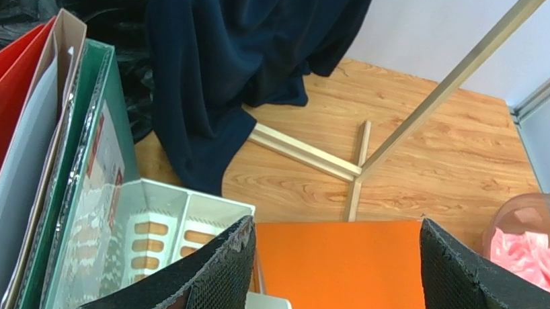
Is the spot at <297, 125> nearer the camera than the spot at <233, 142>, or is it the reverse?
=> the spot at <233, 142>
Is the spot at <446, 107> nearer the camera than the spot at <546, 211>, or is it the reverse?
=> the spot at <546, 211>
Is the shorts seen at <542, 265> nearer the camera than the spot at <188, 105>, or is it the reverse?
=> the spot at <188, 105>
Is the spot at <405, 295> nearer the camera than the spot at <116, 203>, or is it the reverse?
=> the spot at <116, 203>
